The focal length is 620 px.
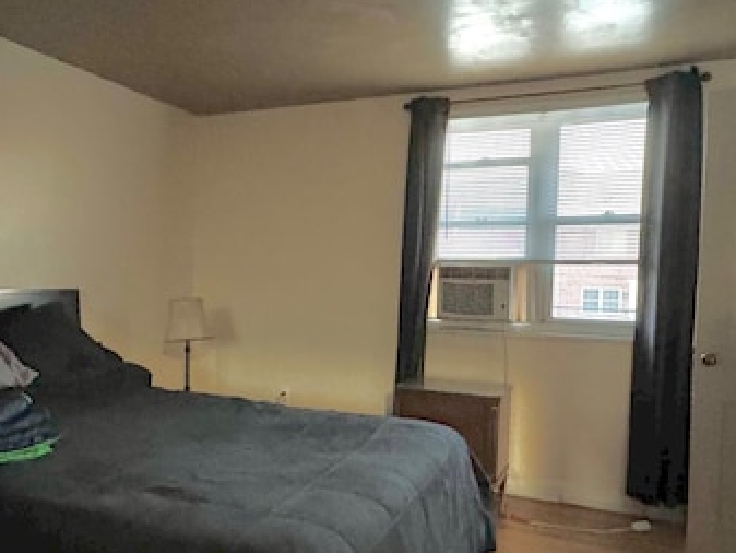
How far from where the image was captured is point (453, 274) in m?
3.85

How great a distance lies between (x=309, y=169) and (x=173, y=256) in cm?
111

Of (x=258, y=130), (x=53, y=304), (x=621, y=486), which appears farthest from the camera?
(x=258, y=130)

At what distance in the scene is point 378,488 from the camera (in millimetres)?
1715

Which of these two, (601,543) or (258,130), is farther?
(258,130)

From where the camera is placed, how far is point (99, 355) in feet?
9.21

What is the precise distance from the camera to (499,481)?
3.38 m

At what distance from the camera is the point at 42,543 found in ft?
4.35

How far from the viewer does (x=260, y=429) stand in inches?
88.4

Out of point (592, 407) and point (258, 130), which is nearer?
point (592, 407)

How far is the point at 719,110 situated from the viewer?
2.80 metres

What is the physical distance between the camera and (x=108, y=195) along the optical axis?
3.55 meters

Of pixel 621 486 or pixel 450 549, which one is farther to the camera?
pixel 621 486

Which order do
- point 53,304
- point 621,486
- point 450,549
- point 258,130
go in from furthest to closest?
point 258,130 → point 621,486 → point 53,304 → point 450,549

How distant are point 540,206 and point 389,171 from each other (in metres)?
0.92

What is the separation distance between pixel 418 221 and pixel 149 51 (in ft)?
5.86

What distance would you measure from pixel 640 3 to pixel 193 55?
6.69 feet

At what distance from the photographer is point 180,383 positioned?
4.18 m

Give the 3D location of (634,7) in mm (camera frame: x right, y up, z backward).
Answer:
(1060, 1090, -2748)

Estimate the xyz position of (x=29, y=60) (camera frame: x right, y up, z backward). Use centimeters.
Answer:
(-172, 109, -297)

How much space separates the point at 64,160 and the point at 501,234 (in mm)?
2559

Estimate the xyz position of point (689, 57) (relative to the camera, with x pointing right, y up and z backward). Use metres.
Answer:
(1.57, 1.08, -3.40)

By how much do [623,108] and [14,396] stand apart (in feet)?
11.0
